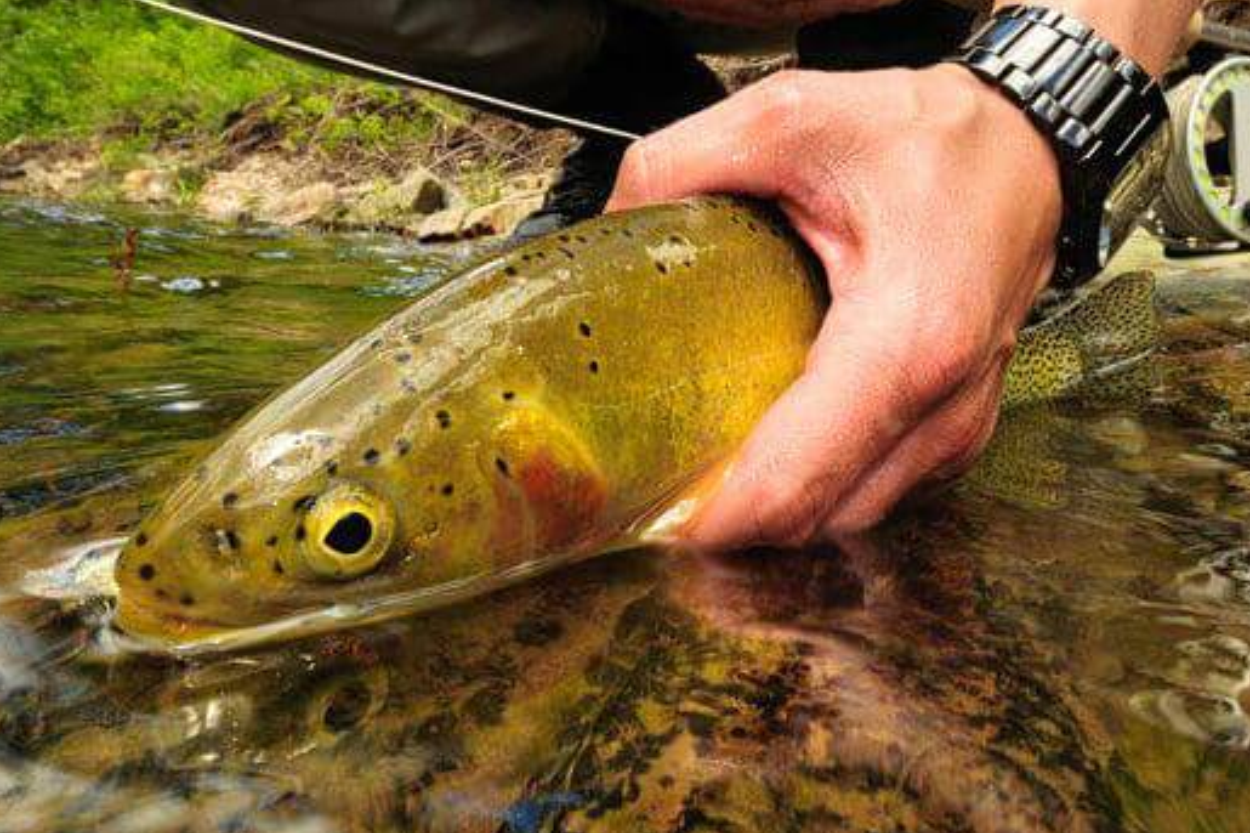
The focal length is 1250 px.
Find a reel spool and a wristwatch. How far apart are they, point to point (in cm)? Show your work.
Reel spool: pixel (1236, 161), depth ≈ 49.7 cm
Wristwatch: pixel (1078, 125), depth ≈ 28.7 cm
Offset in the image plane ≈ 15.6 cm
Depth offset = 49.7 - 28.7 = 21.0 cm
Straight-line distance = √(offset in the image plane² + depth offset²) = √(15.6² + 21.0²) = 26.2 cm
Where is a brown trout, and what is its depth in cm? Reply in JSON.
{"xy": [518, 426], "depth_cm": 27.2}
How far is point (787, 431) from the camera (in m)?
0.26
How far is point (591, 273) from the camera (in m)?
0.30
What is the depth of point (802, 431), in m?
0.26
